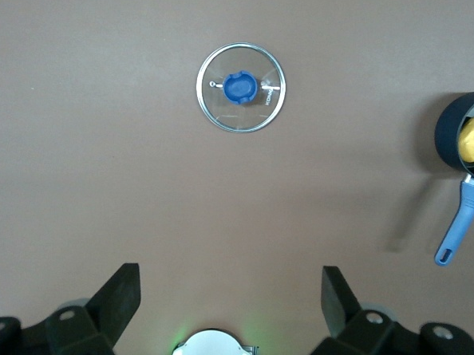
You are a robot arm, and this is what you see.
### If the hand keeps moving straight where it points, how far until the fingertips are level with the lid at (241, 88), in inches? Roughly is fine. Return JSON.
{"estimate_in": 16}

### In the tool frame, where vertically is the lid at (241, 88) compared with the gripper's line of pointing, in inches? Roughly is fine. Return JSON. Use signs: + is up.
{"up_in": 7}

